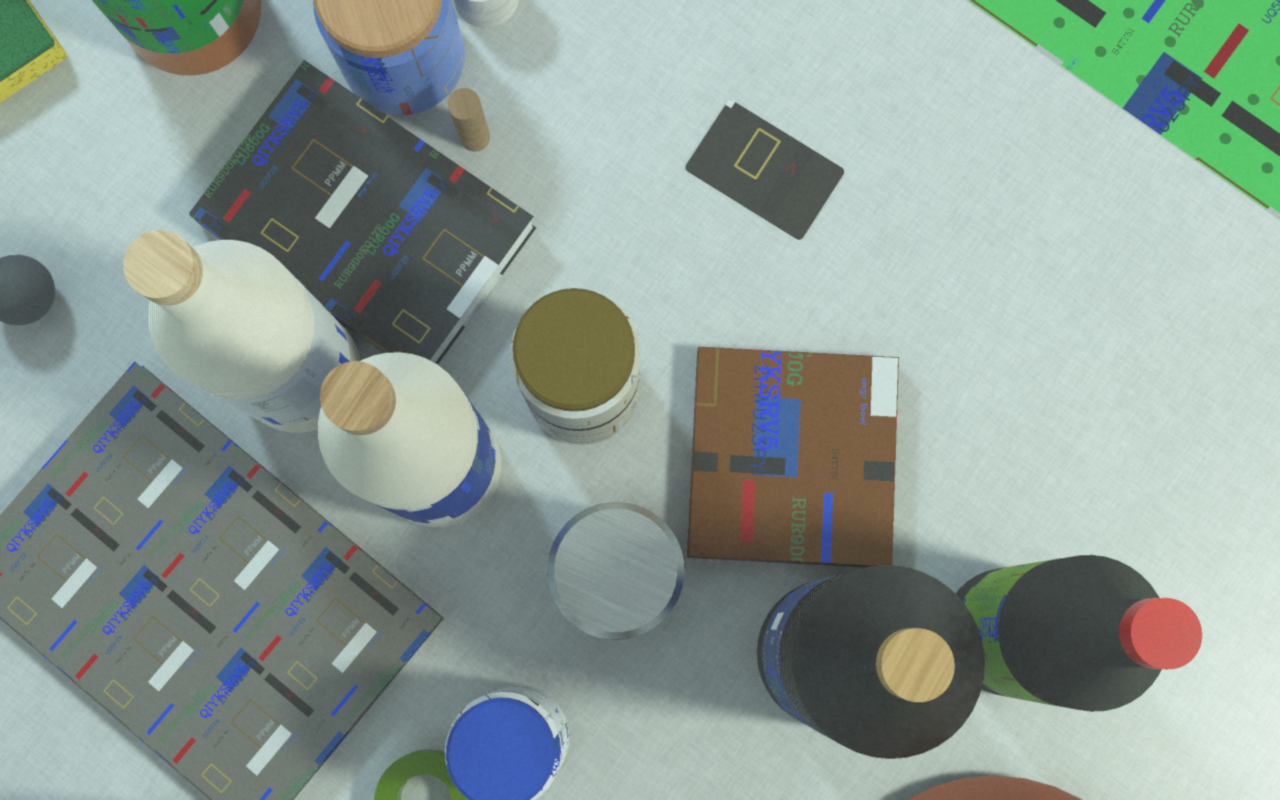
(1) Depth reading at the bottle seen at (238, 326)?
(A) 78.7 cm
(B) 110.2 cm
Solution: (A) 78.7 cm
(2) What depth does the camera see the can seen at (615, 570) at?
(A) 46.2 cm
(B) 88.5 cm
(C) 169.5 cm
(D) 324.7 cm
Solution: (B) 88.5 cm
(3) Give me the range from the camera to the surface at (1247, 574).
(A) 24.3 cm
(B) 201.4 cm
(C) 99.5 cm
(D) 49.2 cm
Solution: (C) 99.5 cm
(4) Judge whether the box seen at (793, 457) lies more than 50 cm away from the camera.
(A) No
(B) Yes
Solution: (B) Yes
(5) depth from camera for the surface at (57, 29)
(A) 57.9 cm
(B) 104.0 cm
Solution: (B) 104.0 cm
(6) What's the depth of the book seen at (366, 216) in this frame?
(A) 99.4 cm
(B) 158.9 cm
Solution: (A) 99.4 cm
